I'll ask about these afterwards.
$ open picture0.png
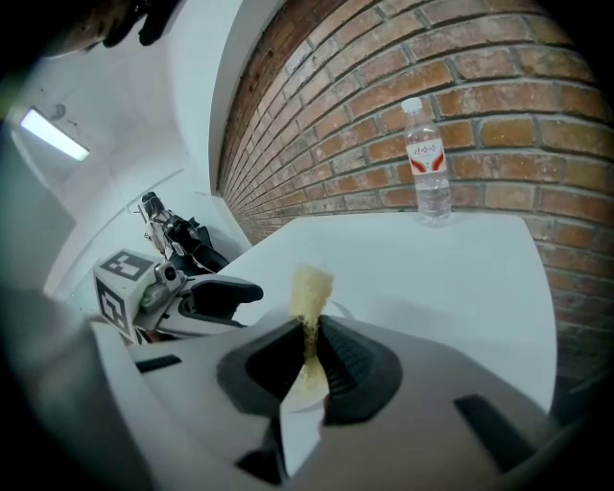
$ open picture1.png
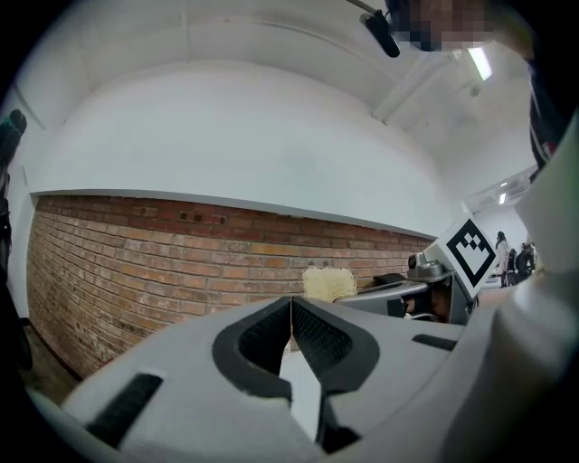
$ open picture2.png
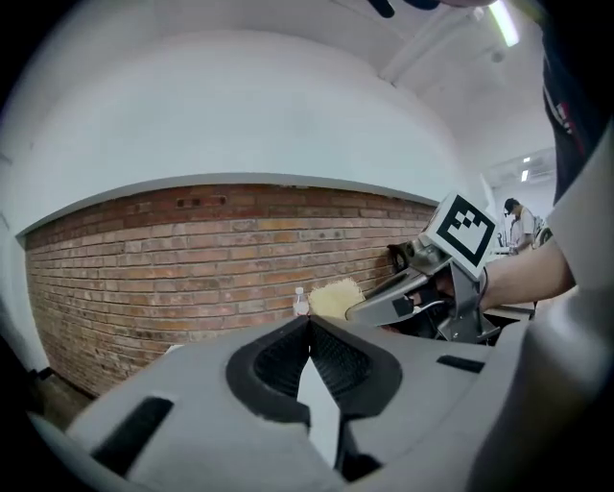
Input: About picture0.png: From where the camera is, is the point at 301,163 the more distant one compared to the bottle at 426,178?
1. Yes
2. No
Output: 1.
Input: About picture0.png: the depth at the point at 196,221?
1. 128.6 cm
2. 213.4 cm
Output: 2.
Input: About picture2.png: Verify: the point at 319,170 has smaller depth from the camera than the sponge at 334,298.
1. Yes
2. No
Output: 2.
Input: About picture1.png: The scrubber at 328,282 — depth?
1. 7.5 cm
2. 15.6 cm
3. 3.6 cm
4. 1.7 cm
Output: 2.
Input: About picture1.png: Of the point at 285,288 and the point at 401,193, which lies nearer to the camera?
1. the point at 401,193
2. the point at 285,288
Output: 2.
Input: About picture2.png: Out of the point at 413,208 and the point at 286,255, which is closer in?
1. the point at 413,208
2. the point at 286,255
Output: 2.
